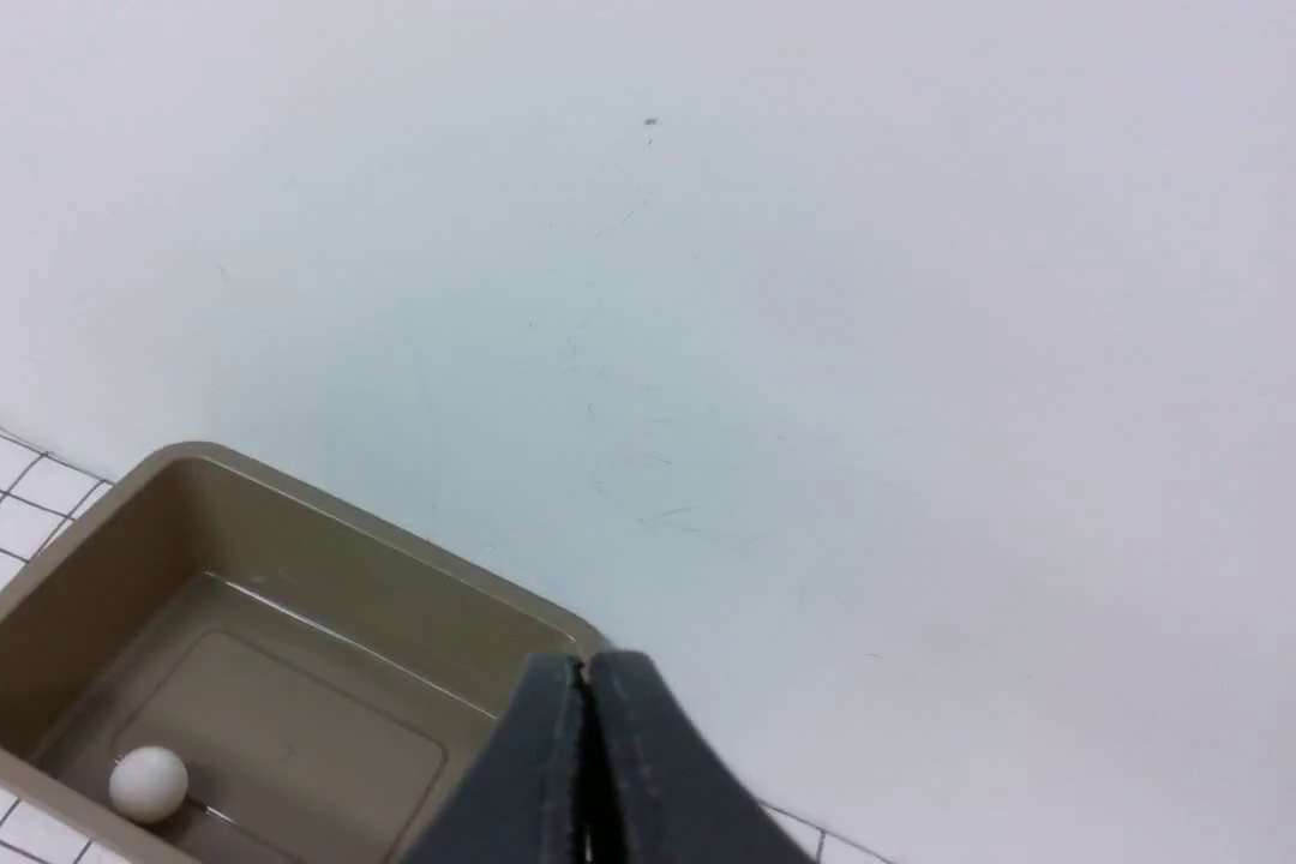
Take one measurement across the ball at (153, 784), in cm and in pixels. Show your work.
Actual span ≈ 4.2 cm
Endpoints: (109, 784), (187, 784)
Apparent span = 187 - 109 = 78 px
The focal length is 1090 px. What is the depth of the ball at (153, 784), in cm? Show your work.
Distance from the camera = focal length · actual span / apparent span = 1090 · 4.2 / 78 = 58.7 cm
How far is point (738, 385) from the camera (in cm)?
49.5
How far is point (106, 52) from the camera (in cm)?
53.1
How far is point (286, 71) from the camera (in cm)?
49.2
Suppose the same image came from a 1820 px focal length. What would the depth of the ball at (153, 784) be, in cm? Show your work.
Distance from the camera = focal length · actual span / apparent span = 1820 · 4.2 / 78 = 98.0 cm
